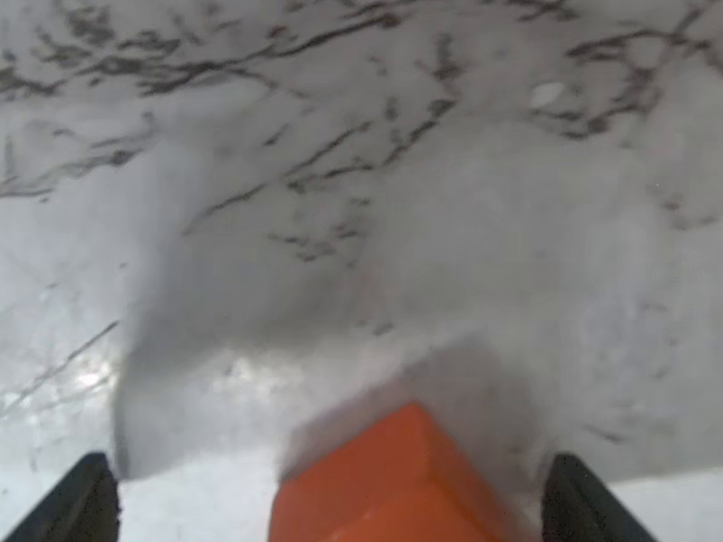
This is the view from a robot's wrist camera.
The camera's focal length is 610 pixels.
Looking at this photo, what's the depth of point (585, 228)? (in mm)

89 mm

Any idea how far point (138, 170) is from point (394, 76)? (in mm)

38 mm

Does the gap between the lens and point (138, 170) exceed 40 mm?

yes

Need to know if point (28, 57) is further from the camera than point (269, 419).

no

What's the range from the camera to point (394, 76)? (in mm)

78 mm

